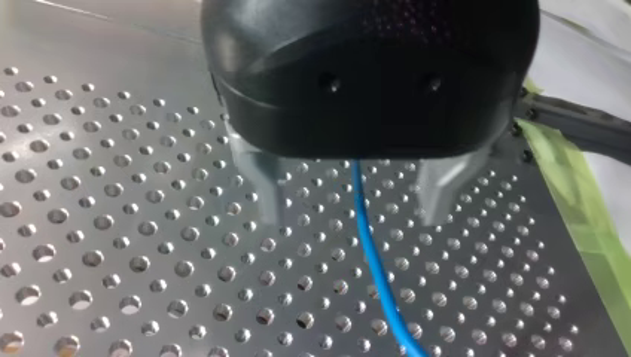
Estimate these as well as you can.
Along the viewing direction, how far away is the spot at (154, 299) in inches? 8.0 inches
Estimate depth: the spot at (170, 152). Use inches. 10.1 inches
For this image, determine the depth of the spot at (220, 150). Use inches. 10.6 inches
